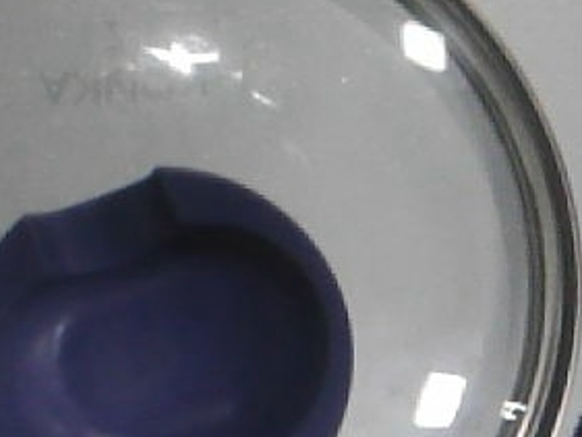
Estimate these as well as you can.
point 458,30 z-depth (centimetres)	21
depth of point 257,50 (centimetres)	21
point 427,249 depth (centimetres)	22
distance camera to point 322,396 (centimetres)	17
range to point 193,377 (centimetres)	17
